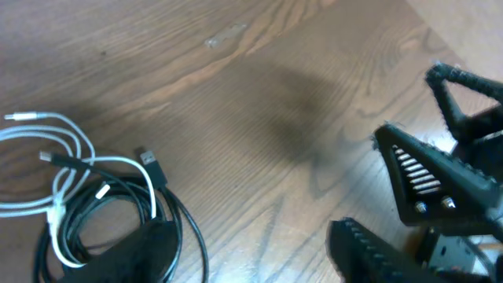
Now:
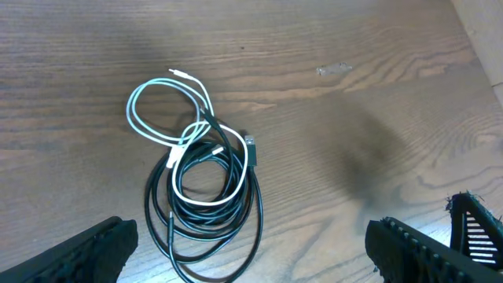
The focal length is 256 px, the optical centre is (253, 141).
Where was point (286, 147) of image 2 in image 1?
[201, 144]
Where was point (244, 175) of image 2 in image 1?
[154, 201]
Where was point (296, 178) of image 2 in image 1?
[225, 172]
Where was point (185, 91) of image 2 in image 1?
[43, 134]
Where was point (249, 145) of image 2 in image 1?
[148, 165]
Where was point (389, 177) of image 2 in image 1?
[328, 124]
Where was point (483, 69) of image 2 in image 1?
out of view
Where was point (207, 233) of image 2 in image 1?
out of view
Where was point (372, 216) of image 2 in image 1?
[325, 174]
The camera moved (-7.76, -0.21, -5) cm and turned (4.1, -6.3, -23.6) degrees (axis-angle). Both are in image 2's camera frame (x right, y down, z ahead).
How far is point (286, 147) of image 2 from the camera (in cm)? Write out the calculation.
In image 1: (201, 144)
Lens distortion: small
Corrected for the turn = (201, 144) rotated by (-4.1, 6.3, 23.6) degrees = (228, 147)
Shift in x = 228 − 286 = -58 px
Pixels from centre = 228 − 253 = -25 px
Depth = (focal length × move right − pixels from centre × move ahead) / shift = (256 × (-7.76) − (-25) × (-5)) / (-58) = (-1986.56 − 125) / (-58) = -2111.56 / (-58) = 36.4 cm
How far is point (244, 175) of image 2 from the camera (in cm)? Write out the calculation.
In image 1: (154, 201)
Lens distortion: small
Corrected for the turn = (154, 201) rotated by (-4.1, 6.3, 23.6) degrees = (165, 179)
Shift in x = 165 − 244 = -79 px
Pixels from centre = 165 − 253 = -88 px
Depth = (focal length × move right − pixels from centre × move ahead) / shift = (256 × (-7.76) − (-88) × (-5)) / (-79) = (-1986.56 − 440) / (-79) = -2426.56 / (-79) = 30.7 cm
